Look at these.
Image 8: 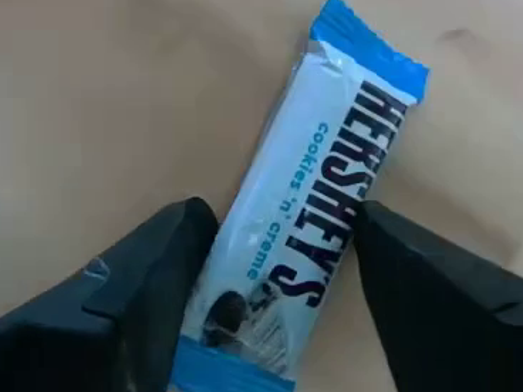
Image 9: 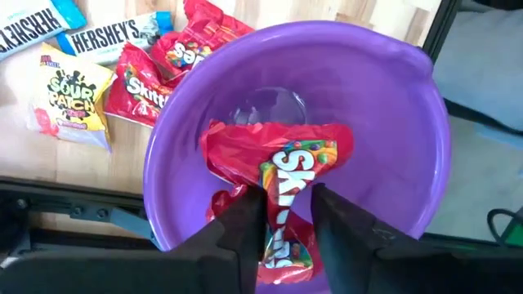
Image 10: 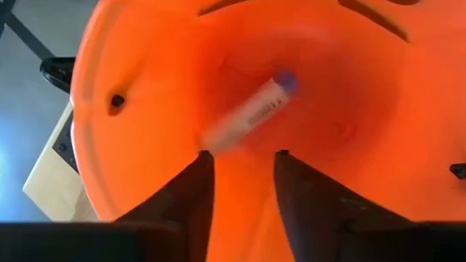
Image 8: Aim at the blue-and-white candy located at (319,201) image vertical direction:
up
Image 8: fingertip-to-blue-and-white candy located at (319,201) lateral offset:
right: 6 mm
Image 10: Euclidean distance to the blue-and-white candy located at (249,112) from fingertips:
119 mm
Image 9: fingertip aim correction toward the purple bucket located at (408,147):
right: 79 mm / up: 1 mm
